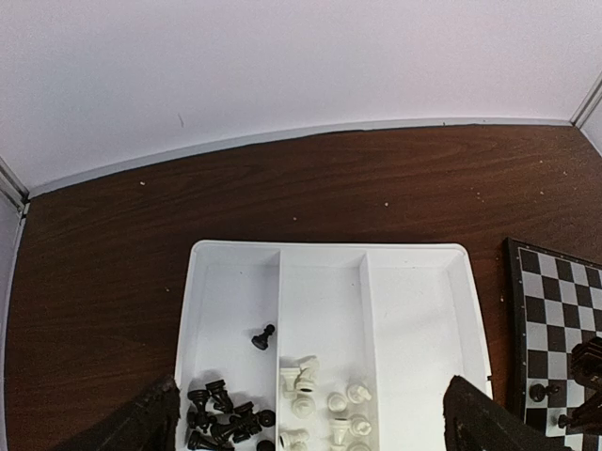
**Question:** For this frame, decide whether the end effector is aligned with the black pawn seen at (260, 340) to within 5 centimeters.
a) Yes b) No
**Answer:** b

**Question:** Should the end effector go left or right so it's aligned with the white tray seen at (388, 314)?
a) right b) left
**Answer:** a

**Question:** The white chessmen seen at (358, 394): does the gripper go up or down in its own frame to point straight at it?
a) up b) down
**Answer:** b

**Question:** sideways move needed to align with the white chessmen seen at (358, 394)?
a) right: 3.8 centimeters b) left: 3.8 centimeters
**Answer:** a

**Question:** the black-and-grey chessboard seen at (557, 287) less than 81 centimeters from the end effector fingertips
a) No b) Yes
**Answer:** b

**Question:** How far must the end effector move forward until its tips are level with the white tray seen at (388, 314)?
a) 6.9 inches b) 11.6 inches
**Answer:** a

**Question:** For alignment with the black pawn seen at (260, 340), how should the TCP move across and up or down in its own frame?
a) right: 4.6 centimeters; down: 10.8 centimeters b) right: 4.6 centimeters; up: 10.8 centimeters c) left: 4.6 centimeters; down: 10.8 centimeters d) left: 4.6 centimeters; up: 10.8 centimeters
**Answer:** c

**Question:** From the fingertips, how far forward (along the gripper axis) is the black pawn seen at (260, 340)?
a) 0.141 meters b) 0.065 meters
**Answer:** a

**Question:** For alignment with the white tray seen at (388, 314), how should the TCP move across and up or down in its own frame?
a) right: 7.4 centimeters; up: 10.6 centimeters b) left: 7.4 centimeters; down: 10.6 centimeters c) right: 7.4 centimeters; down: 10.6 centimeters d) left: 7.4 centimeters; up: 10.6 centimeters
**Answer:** c

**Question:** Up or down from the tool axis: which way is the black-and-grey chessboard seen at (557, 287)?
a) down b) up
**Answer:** a

